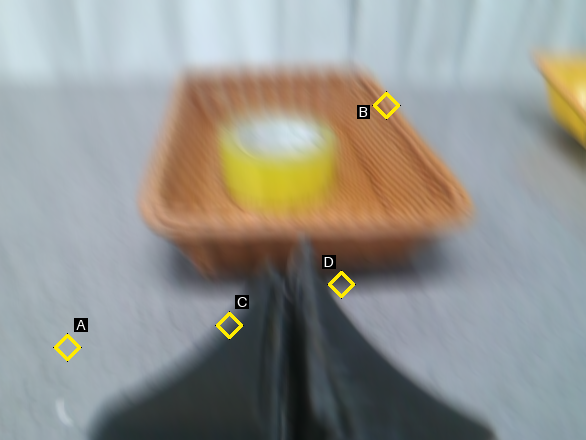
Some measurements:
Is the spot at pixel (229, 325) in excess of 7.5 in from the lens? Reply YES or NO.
NO.
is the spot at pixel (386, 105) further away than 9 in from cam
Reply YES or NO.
YES.
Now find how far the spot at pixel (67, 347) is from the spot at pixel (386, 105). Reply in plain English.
Straight line: 14.9 in.
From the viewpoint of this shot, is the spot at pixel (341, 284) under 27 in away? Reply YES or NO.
YES.
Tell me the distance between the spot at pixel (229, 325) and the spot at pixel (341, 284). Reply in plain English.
Estimated: 10.6 in.
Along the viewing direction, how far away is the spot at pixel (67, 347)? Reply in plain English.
I'd say 11.4 in.
